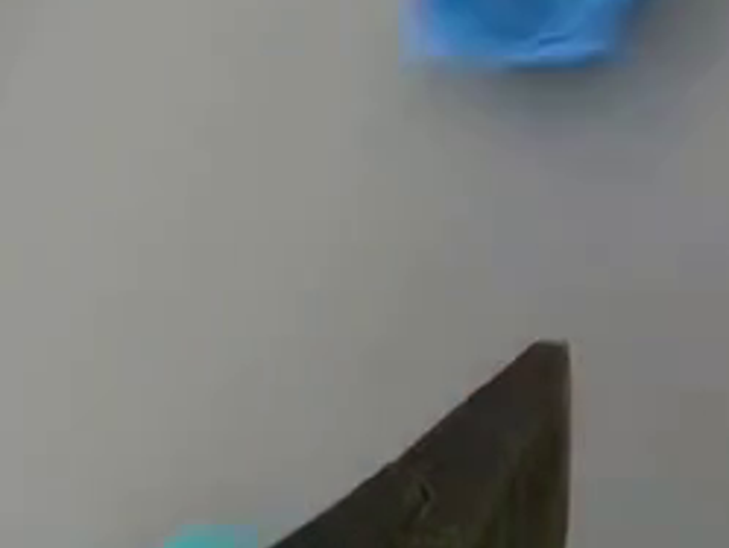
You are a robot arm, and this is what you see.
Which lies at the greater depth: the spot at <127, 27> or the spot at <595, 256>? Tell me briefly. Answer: Probably the spot at <127, 27>.
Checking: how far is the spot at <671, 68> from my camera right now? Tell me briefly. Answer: The depth is 24 cm.
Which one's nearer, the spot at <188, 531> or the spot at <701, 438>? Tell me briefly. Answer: The spot at <701, 438> is the nearer one.
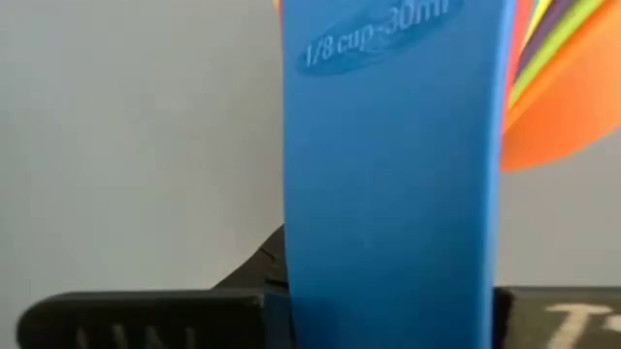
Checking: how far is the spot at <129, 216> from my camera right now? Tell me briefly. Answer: The depth is 20 cm.
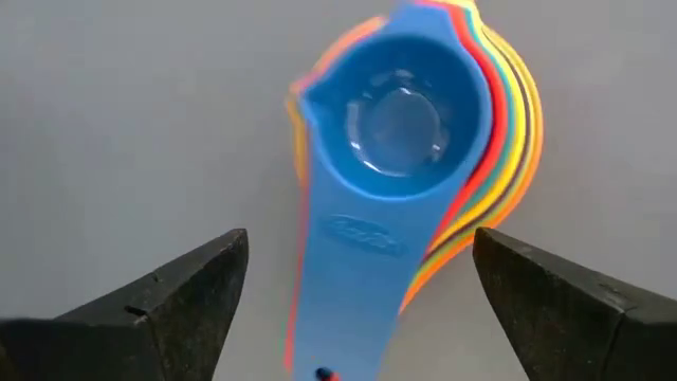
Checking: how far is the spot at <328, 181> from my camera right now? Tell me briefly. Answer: The depth is 12 cm.
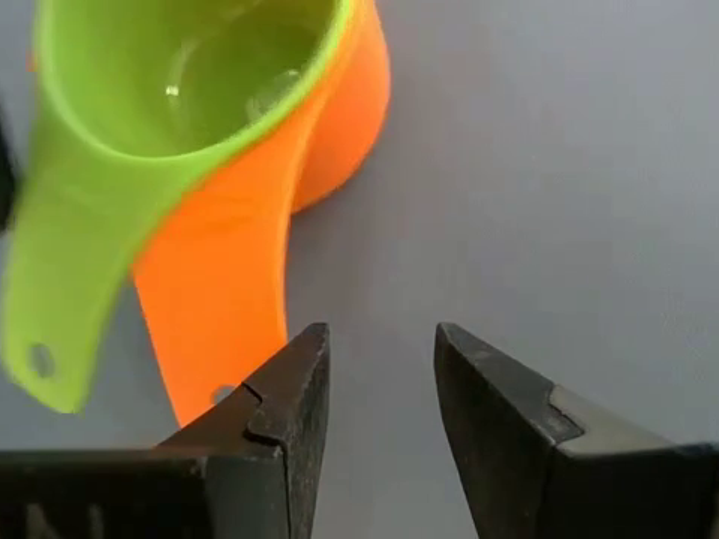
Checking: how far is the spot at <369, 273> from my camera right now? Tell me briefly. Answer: The depth is 16 cm.
